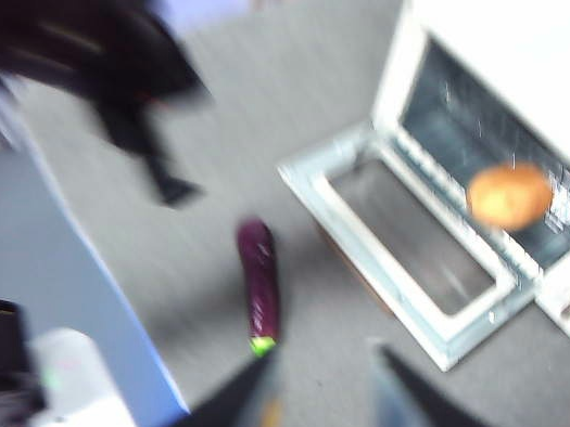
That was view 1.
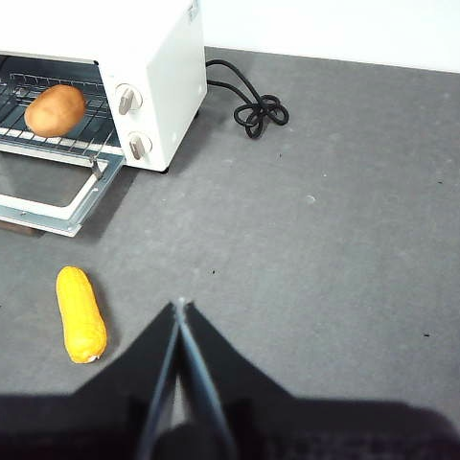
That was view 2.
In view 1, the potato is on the right.
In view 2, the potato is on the left.
